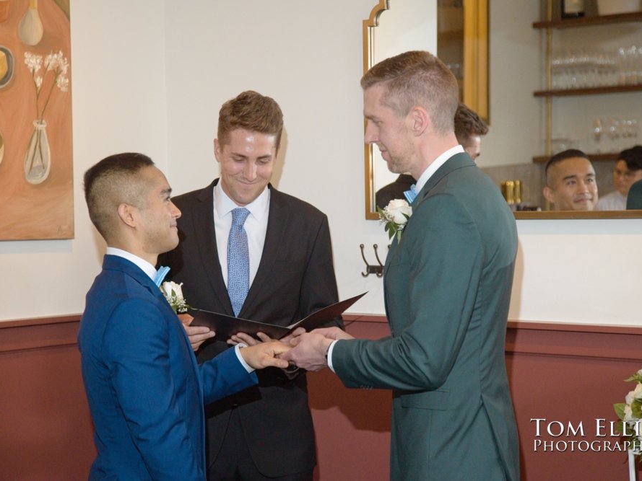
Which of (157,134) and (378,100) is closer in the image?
(378,100)

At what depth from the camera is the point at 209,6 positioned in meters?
4.38

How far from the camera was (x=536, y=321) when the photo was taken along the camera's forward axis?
3.57 m

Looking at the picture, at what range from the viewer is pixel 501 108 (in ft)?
11.9

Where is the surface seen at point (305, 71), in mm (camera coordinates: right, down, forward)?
(-86, -915, 4144)

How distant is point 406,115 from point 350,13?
1.98m

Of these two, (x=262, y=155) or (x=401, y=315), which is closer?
(x=401, y=315)

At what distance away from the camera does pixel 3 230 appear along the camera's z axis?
3.56 metres

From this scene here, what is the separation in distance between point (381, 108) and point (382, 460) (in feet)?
7.45

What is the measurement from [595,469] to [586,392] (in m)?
0.35

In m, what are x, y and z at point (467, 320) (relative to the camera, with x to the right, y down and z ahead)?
(0.38, 0.21, 1.99)

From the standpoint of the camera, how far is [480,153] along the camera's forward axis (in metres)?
3.65

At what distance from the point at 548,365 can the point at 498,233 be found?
5.67 ft

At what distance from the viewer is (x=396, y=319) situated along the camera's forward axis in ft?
7.04

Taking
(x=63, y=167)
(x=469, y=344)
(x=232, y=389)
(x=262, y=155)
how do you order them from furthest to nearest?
(x=63, y=167)
(x=262, y=155)
(x=232, y=389)
(x=469, y=344)

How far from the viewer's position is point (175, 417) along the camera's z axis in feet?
6.68

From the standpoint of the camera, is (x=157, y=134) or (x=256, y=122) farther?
(x=157, y=134)

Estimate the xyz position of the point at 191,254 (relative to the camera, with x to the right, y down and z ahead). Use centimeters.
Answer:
(-51, 6, 300)

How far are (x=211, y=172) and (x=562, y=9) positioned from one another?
205 cm

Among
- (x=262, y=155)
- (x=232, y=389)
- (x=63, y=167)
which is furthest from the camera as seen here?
(x=63, y=167)

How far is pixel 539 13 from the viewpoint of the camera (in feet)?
11.6

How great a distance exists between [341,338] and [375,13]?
79.4 inches

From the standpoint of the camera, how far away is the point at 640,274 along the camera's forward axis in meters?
3.35
